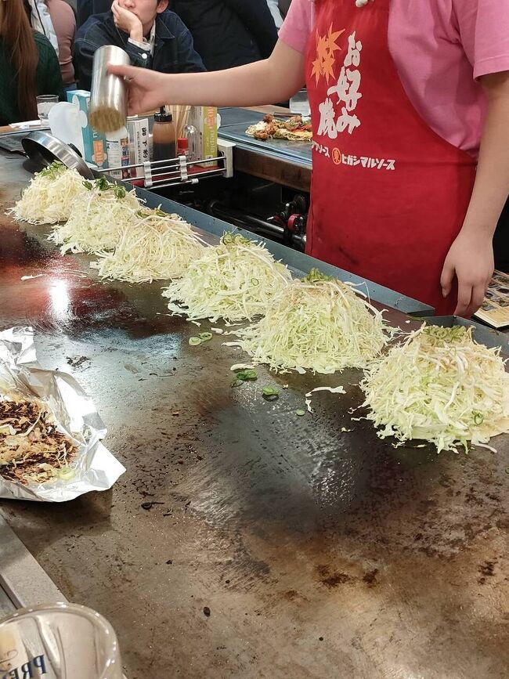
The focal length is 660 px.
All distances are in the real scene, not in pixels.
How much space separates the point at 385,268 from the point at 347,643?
1.87 metres

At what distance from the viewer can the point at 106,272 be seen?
9.10ft

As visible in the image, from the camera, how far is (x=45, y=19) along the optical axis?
7.29 metres

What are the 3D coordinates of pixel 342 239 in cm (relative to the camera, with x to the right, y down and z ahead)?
(39, -44, 288)

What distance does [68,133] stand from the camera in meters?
4.38

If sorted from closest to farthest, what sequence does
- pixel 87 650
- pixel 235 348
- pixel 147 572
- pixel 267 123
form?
pixel 87 650, pixel 147 572, pixel 235 348, pixel 267 123

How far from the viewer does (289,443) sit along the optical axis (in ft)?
5.55

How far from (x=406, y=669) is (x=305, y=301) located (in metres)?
1.27

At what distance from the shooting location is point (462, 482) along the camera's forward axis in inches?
61.2

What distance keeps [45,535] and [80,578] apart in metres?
0.16

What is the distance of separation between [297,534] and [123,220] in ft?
6.73

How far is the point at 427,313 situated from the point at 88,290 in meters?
1.31

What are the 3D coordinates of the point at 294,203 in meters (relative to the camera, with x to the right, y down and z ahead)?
(0.24, -0.84, 4.05)

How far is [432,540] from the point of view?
1.38m

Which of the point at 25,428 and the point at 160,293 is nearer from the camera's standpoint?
the point at 25,428

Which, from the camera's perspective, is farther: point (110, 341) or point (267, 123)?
point (267, 123)

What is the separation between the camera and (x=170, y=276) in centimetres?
275

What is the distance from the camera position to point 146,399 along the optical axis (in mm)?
1883

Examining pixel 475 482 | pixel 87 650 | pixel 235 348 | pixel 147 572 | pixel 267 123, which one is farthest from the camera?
pixel 267 123

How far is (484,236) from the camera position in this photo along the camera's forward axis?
2178mm

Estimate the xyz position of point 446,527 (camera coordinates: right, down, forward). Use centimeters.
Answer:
(41, 40, 141)

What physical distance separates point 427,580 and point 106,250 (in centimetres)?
216

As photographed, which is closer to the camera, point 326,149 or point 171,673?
point 171,673
